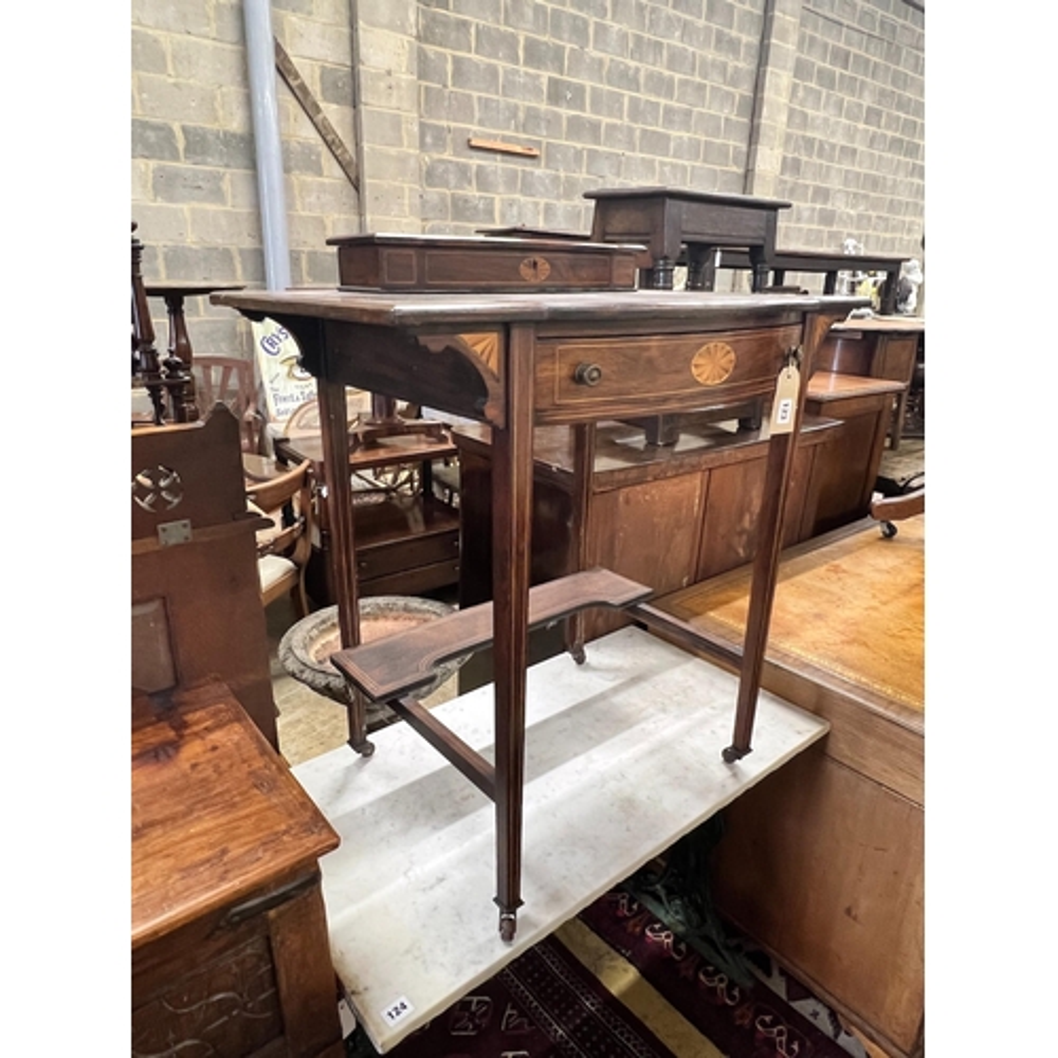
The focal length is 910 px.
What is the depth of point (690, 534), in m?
1.713
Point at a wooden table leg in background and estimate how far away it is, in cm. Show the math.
Pixel: (771, 553)
Endpoints: (733, 760), (813, 316)
Apparent span = √((813 - 733)² + (760 - 316)²) = 451 px
Physical span ≈ 63.8 cm
Distance = focal length · physical span / apparent span = 910 · 63.8 / 451 = 128.7 cm
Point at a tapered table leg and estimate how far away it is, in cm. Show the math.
Pixel: (511, 610)
Endpoints: (506, 940), (515, 326)
Apparent span = √((515 - 506)² + (940 - 326)²) = 614 px
Physical span ≈ 66.2 cm
Distance = focal length · physical span / apparent span = 910 · 66.2 / 614 = 98.1 cm
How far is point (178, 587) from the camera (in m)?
1.131
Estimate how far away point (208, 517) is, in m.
1.123
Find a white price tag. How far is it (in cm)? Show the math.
Pixel: (786, 400)
Endpoints: (779, 432), (792, 362)
Apparent span = √((792 - 779)² + (432 - 362)²) = 71 px
Physical span ≈ 9.2 cm
Distance = focal length · physical span / apparent span = 910 · 9.2 / 71 = 117.9 cm
